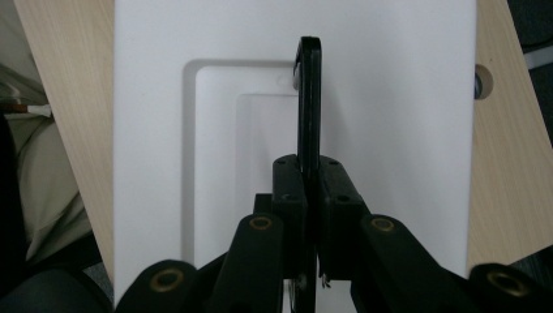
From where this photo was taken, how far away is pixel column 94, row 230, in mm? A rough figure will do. 304
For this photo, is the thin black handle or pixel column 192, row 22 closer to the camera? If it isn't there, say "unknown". thin black handle
